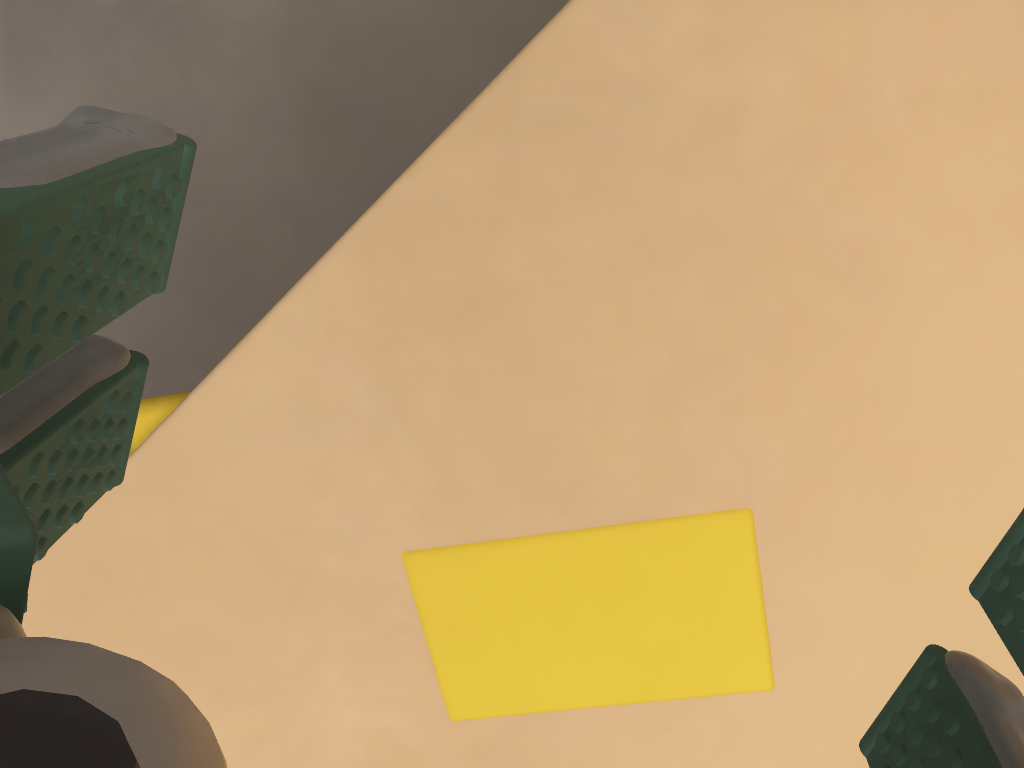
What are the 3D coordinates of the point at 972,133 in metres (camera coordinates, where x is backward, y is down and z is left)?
(-0.298, -0.078, -0.143)

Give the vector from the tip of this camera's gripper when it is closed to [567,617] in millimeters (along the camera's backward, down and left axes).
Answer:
(-256, 82, -15)

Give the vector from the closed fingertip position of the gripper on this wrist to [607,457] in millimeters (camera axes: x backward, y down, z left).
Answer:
(-226, 15, -28)

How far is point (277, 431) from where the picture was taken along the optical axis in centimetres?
36.3

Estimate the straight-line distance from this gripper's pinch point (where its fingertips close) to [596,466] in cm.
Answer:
23.0

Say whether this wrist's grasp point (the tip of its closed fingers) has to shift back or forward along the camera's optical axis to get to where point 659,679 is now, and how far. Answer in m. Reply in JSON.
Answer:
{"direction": "forward", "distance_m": 0.264}

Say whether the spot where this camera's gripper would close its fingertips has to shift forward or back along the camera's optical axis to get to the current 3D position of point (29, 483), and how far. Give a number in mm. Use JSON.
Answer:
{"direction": "back", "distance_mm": 24}

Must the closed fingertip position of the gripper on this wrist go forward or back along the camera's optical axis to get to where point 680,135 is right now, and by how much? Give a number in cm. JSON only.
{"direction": "forward", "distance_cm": 17.8}

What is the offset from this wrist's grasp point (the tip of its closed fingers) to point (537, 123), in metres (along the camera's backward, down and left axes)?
(-0.180, -0.095, -0.001)

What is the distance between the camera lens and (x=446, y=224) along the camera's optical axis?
325mm

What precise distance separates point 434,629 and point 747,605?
125 mm

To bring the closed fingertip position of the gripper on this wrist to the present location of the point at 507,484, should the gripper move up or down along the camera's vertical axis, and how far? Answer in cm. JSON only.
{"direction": "down", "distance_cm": 2.6}

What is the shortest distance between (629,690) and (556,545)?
0.075 meters

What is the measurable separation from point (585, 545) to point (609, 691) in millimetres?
72

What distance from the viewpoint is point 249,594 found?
0.395m

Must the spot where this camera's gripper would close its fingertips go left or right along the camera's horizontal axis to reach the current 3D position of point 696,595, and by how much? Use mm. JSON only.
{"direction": "right", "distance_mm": 65}

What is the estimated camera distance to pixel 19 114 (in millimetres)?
1079

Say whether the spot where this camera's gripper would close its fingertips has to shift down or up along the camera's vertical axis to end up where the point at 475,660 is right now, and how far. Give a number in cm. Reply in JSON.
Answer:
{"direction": "down", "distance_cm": 10.2}

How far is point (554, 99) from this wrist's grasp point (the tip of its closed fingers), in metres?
0.204

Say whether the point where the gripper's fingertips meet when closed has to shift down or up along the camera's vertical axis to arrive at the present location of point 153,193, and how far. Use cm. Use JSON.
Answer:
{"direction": "up", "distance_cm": 3.3}
